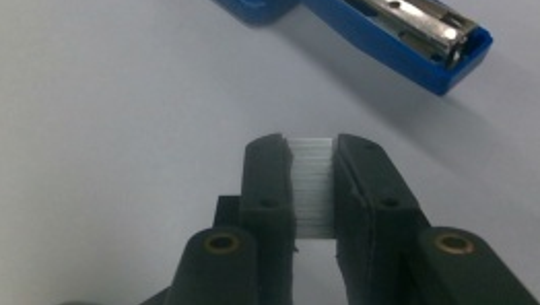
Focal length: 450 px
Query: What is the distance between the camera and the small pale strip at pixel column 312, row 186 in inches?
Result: roughly 3.7 inches
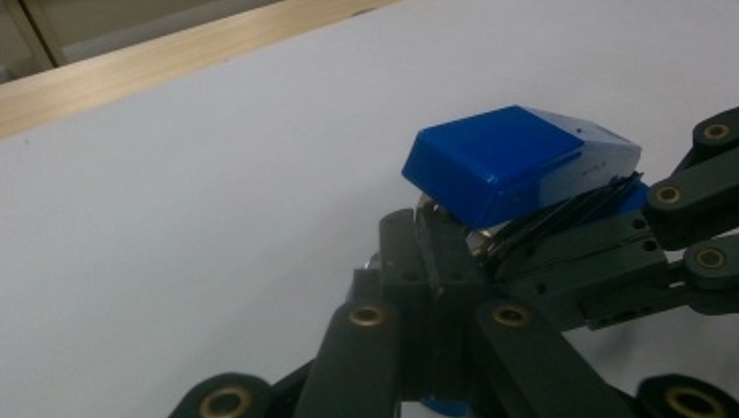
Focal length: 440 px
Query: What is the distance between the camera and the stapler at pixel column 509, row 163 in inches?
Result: roughly 3.2 inches
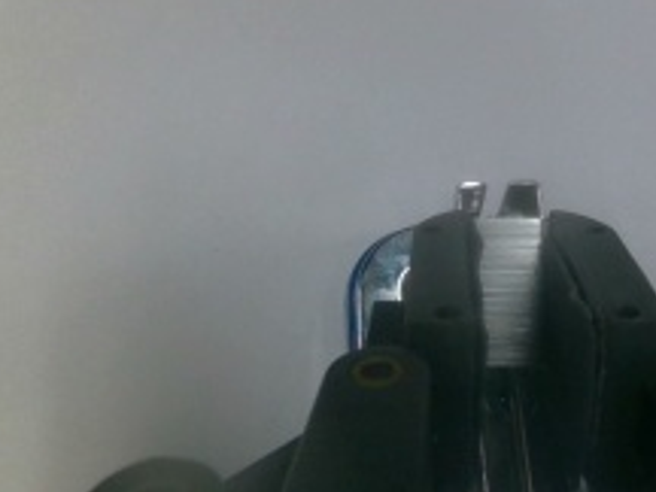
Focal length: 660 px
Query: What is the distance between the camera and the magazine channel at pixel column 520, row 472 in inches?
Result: roughly 3.5 inches
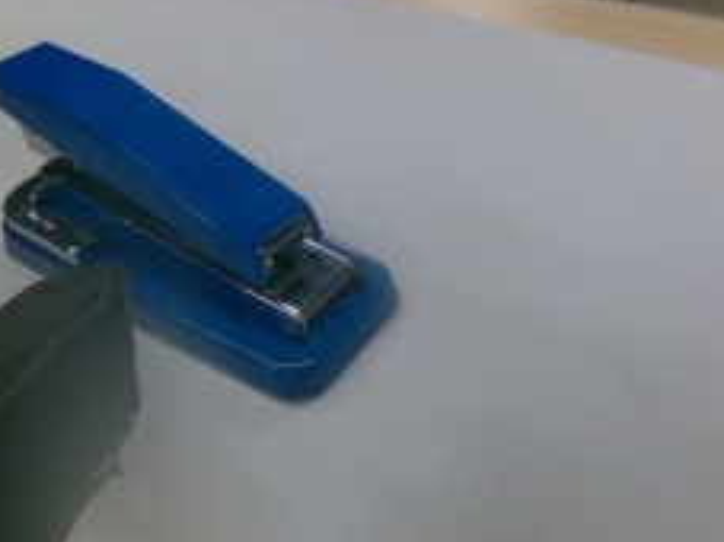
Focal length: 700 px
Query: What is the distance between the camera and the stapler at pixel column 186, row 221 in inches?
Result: roughly 7.3 inches
